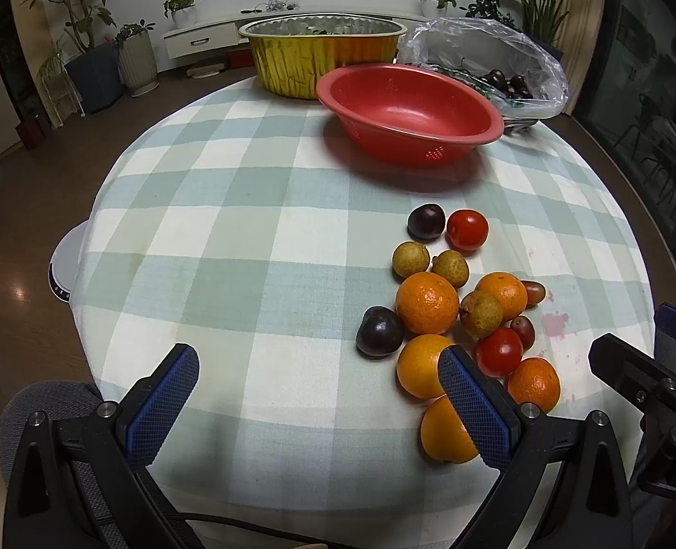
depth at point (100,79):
121.2 centimeters.
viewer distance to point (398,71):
29.8 centimeters.
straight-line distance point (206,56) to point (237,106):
204.4 centimeters.
